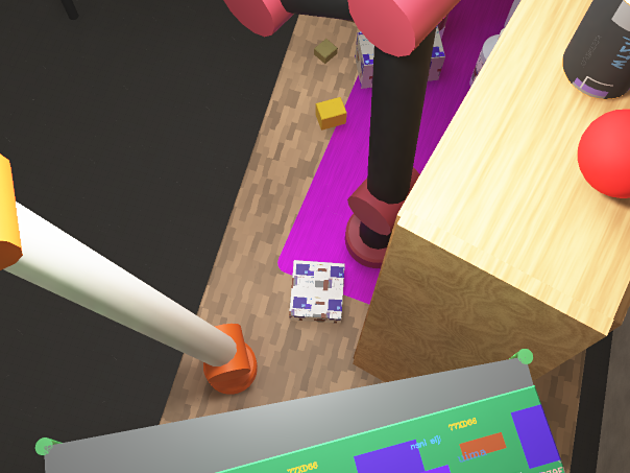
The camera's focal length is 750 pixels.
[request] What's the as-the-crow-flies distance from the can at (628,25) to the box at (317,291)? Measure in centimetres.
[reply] As the crow flies, the can at (628,25) to the box at (317,291) is 67cm.
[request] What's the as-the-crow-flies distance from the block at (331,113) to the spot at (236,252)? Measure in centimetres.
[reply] As the crow flies, the block at (331,113) to the spot at (236,252) is 28cm.
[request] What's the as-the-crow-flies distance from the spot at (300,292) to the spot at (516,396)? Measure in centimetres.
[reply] As the crow flies, the spot at (300,292) to the spot at (516,396) is 77cm.
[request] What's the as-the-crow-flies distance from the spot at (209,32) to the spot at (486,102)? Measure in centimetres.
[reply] As the crow flies, the spot at (209,32) to the spot at (486,102) is 165cm.
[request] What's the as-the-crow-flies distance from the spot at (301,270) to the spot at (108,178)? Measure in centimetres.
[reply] As the crow flies, the spot at (301,270) to the spot at (108,178) is 101cm.
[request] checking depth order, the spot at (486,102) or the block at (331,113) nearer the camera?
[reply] Of the two, the spot at (486,102) and the block at (331,113), the one nearest the camera is the spot at (486,102).
